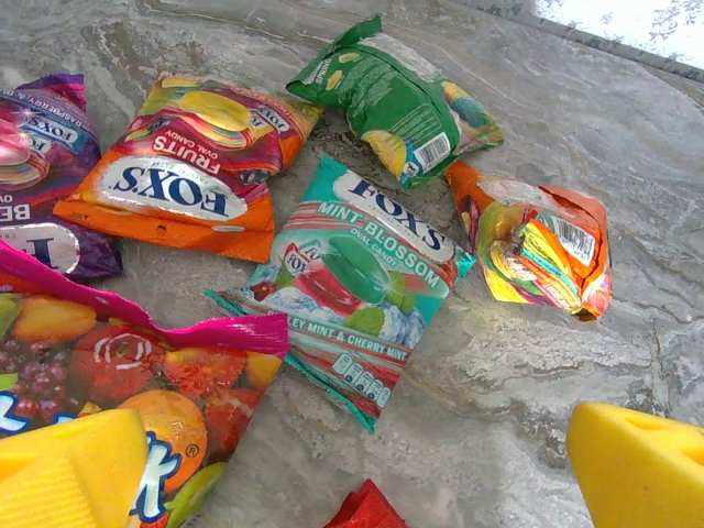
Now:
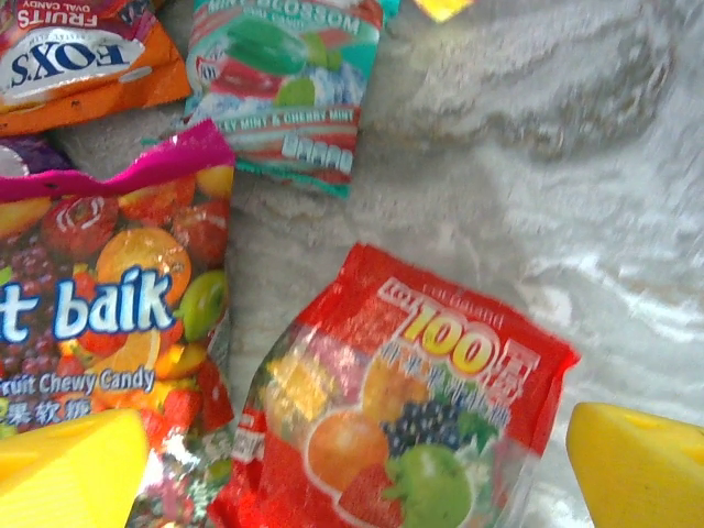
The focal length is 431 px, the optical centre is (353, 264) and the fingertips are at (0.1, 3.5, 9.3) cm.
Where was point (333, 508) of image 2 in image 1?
out of view
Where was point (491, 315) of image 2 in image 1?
out of view
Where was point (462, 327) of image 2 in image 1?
out of view
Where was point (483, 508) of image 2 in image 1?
out of view
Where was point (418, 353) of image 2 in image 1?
out of view
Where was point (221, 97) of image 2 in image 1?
[302, 295]
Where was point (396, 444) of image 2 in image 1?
out of view
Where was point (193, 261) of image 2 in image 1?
[208, 448]
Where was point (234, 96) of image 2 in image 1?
[314, 300]
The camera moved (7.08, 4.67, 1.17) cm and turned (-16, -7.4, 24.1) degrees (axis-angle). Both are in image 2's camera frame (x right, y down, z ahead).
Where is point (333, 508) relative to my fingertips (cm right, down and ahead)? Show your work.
In image 1: out of view, so can't triangulate
Depth ≈ 17.9 cm
Right of the camera = (x - centre x) * depth / focal length = (333 - 353) * 17.9 / 431 = -0.8 cm
Down from the camera = (y - centre y) * depth / focal length = (508 - 264) * 17.9 / 431 = 10.1 cm
From the fingertips = (right, down, depth) - fingertips = (-0.8, 10.1, 17.9) - (0.1, 3.5, 9.3) = (-0.9, 6.6, 8.6) cm
Between the fingers? no
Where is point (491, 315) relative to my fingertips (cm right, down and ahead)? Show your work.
In image 1: out of view, so can't triangulate
Depth ≈ 21.2 cm
Right of the camera = (x - centre x) * depth / focal length = (491 - 353) * 21.2 / 431 = 6.8 cm
Down from the camera = (y - centre y) * depth / focal length = (315 - 264) * 21.2 / 431 = 2.5 cm
From the fingertips = (right, down, depth) - fingertips = (6.8, 2.5, 21.2) - (0.1, 3.5, 9.3) = (6.7, -1.0, 11.9) cm
Between the fingers? no
